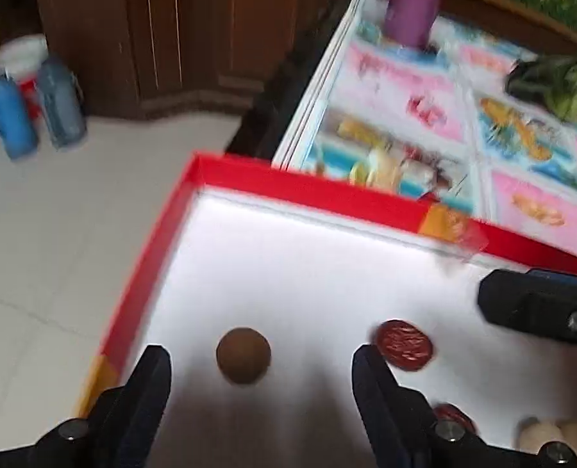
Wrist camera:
1. Given the blue flask seen at (11, 119) and the red-rimmed box seen at (331, 193), return the one closer to the camera.
Going with the red-rimmed box.
2. What is the true 3D distance from the tabletop seen at (552, 154) to the blue flask seen at (11, 119)?
It's about 152.3 cm.
3. Checking: how far is the round brown fruit seen at (243, 356) from my camera right now?
The camera is 13.7 cm from the round brown fruit seen at (243, 356).
4. Distance of the wrinkled red fruit seen at (405, 343) from the lens?
15.3 cm or so.
5. What depth would a depth sensor at the camera report for the tabletop seen at (552, 154)?
Close to 32.5 cm.
6. How much farther into the scene does the point at (278, 19) lie than the crumpled green cloth seen at (556, 80)?
The point at (278, 19) is 82.0 cm farther back.
7. Distance of the dark wood cabinet seen at (161, 26) from the lens?
117.5 cm, roughly.
